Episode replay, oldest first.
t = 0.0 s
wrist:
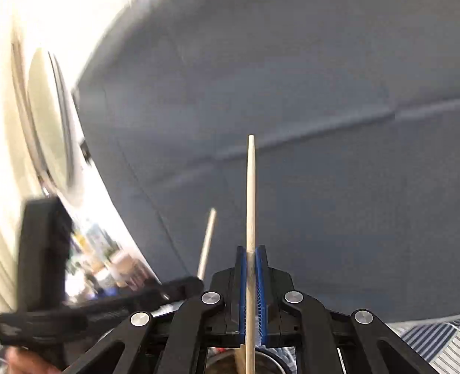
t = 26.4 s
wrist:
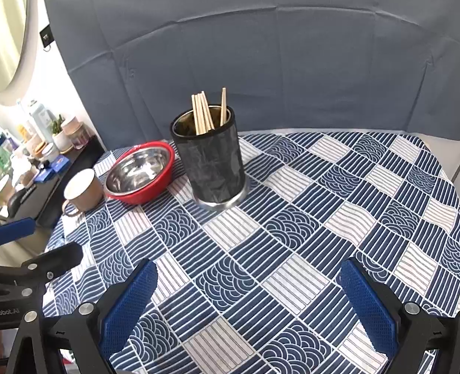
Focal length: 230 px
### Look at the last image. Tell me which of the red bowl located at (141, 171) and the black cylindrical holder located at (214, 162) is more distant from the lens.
the red bowl

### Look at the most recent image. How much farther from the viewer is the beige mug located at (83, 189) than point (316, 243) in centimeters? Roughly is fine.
12 cm

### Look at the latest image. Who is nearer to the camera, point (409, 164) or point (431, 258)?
point (431, 258)

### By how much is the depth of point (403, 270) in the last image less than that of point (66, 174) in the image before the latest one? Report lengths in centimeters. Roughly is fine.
37 cm

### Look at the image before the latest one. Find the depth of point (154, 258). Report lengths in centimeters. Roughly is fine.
52 cm

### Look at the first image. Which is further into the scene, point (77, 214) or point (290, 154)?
point (77, 214)

